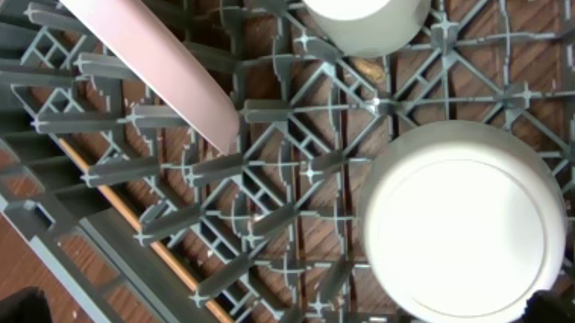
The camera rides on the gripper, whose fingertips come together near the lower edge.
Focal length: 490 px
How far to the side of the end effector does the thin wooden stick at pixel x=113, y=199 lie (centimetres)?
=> I need to move sideways to line up with the thin wooden stick at pixel x=113, y=199, and the move is 13.9 cm to the left.
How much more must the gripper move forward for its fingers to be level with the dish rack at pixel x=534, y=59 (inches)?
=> The fingertips would draw even with the dish rack at pixel x=534, y=59 after a forward move of 9.5 in.
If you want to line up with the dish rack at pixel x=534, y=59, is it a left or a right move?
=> To line up with the dish rack at pixel x=534, y=59, the gripper must shift right.
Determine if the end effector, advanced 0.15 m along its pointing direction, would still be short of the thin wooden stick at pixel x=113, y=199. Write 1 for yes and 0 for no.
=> 1
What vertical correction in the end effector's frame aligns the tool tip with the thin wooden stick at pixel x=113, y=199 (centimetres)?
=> The TCP, moving up or down in the end effector's frame to center on the thin wooden stick at pixel x=113, y=199, needs to go 13.7 cm down.
